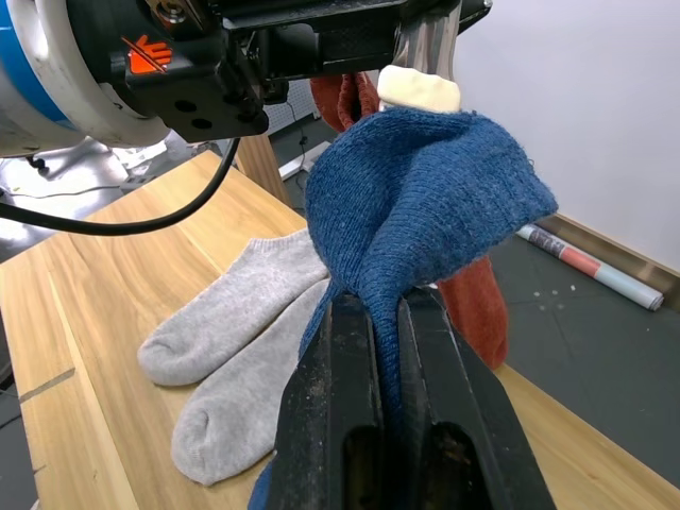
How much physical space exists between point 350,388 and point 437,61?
0.09 metres

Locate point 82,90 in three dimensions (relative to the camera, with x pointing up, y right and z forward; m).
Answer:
(0.049, -0.078, 0.123)

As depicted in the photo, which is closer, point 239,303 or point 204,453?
point 204,453

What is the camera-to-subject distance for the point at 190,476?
0.865 ft

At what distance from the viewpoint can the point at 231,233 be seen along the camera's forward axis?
0.44 m

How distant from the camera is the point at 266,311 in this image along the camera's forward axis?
0.35 m

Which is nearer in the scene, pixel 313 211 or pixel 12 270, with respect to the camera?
pixel 313 211

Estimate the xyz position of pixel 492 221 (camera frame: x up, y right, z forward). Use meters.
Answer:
(0.007, 0.032, 0.088)

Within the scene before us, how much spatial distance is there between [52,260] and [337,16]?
492 millimetres

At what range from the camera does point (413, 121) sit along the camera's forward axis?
0.312 feet

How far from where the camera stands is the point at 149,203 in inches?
20.21

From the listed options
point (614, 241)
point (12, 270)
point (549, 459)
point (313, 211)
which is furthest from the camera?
point (614, 241)

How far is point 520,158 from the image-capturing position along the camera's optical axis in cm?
9.3

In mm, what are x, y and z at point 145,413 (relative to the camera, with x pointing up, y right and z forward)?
(-121, -148, 309)

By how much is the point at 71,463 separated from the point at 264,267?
8.07 inches

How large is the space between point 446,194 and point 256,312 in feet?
0.94

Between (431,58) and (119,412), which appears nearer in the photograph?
(431,58)

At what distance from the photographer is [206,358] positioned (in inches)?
12.71

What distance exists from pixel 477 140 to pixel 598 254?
116.6 cm

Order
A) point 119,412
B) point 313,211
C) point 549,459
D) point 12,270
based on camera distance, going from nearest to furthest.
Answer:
1. point 313,211
2. point 549,459
3. point 119,412
4. point 12,270

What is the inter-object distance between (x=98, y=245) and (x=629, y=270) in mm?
1140

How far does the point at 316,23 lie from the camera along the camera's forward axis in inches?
4.31

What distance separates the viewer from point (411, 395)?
65 mm
